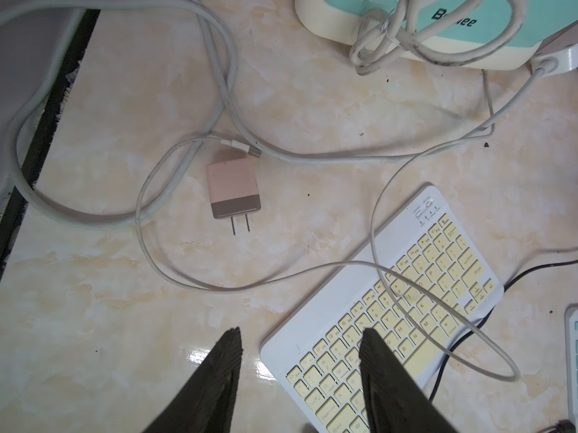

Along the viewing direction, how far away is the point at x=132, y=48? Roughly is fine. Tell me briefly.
Depth: 22 centimetres.
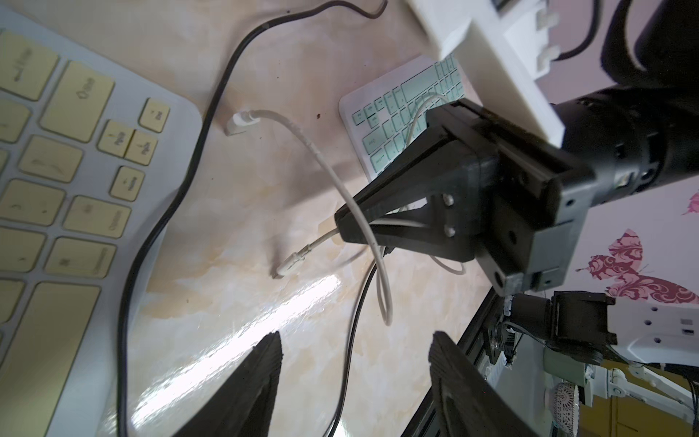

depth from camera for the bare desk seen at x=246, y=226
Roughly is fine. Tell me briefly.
15 centimetres from the camera.
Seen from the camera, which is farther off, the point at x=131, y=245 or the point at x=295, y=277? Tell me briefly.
Probably the point at x=295, y=277.
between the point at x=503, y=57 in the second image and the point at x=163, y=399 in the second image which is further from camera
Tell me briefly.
The point at x=163, y=399 in the second image lies farther out.
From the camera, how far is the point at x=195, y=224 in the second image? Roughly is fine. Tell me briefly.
13 centimetres from the camera.
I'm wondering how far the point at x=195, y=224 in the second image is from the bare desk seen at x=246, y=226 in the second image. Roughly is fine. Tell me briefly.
My estimate is 3 centimetres.
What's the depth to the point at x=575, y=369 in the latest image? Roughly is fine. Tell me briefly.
Roughly 58 centimetres from the viewpoint.
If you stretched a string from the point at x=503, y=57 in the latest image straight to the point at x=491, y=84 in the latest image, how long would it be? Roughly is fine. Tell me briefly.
It comes to 2 centimetres.
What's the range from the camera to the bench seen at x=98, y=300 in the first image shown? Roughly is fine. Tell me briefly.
22 centimetres or so.
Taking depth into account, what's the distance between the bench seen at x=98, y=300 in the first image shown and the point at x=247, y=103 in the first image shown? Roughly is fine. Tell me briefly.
I get 21 centimetres.
